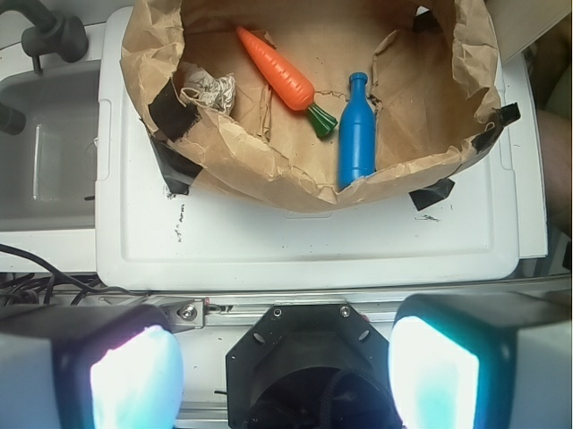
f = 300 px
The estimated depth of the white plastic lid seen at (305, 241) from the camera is 27.7cm.
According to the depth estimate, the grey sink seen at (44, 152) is 30.3cm from the camera.
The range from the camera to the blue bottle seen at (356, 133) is 25.8cm.
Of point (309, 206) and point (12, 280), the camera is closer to point (309, 206).
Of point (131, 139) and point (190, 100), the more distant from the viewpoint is point (131, 139).
